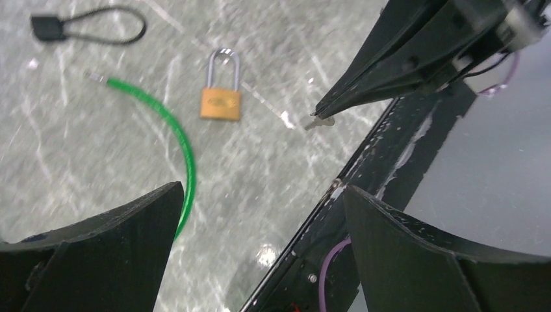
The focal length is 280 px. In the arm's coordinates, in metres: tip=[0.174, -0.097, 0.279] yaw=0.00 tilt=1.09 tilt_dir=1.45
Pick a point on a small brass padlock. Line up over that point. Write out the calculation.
Small brass padlock: at (221, 100)
Spot straight below the gripper: (230, 204)
Error right in the picture ~ -0.020 m
Error up in the picture ~ 0.151 m
Picture right, in the arm's axes = (cos(yaw), sin(yaw)) = (cos(0.00), sin(0.00)) = (1.000, 0.000)
Picture up, in the arm's axes = (-sin(yaw), cos(yaw)) = (0.000, 1.000)
Move = error right * picture right + error up * picture up = -0.020 * (1.000, 0.000) + 0.151 * (0.000, 1.000) = (-0.020, 0.151) m
New position = tip + move = (0.174, -0.097) + (-0.020, 0.151) = (0.154, 0.054) m
Length of the move = sqrt((-0.020)**2 + 0.151**2) = 0.152 m
Lined up already (within 0.02 m)? 0.152 >= 0.02, so no
